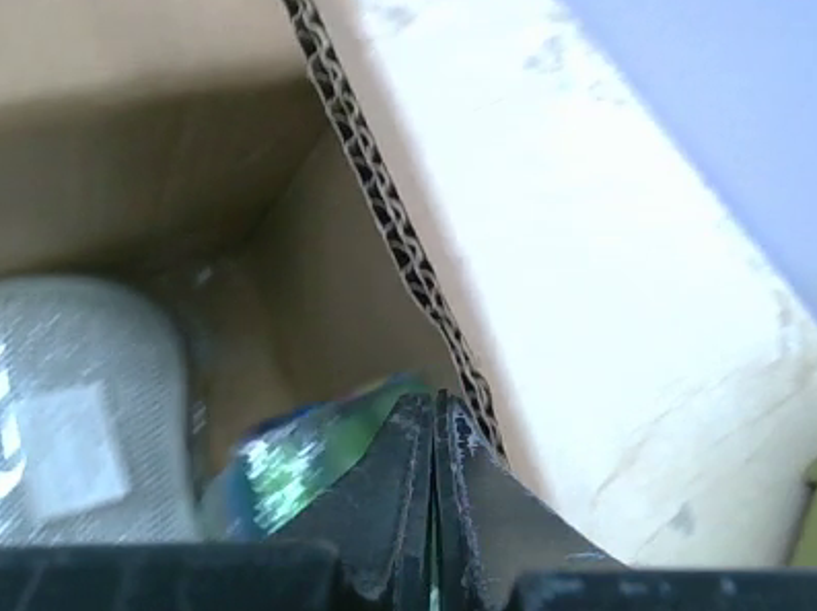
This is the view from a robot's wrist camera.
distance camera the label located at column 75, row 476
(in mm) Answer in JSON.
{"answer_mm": 268}
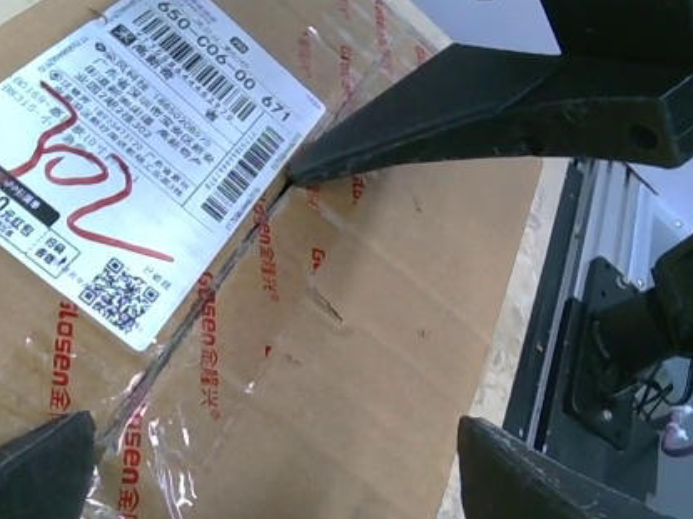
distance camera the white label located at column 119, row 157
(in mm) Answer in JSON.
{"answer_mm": 175}
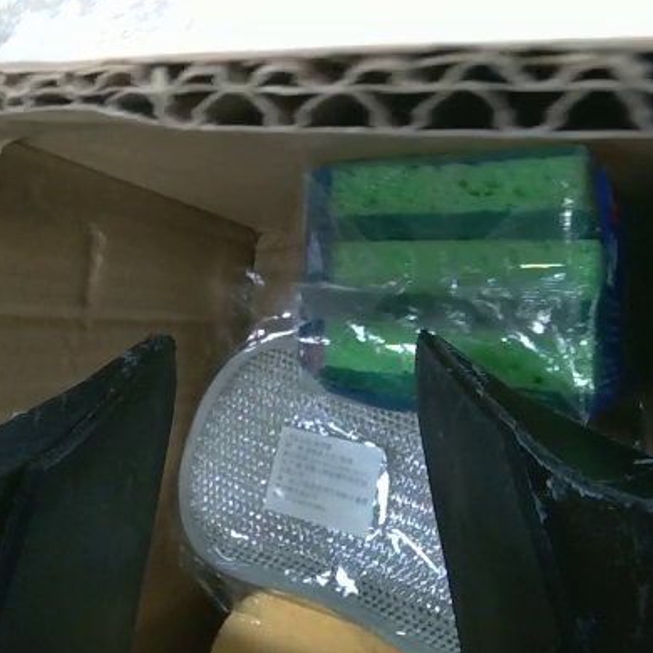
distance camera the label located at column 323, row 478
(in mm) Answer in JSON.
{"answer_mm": 234}
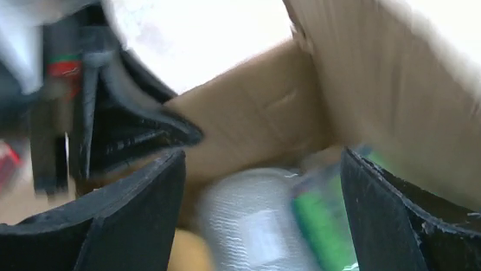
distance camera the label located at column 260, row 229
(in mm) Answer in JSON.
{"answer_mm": 271}
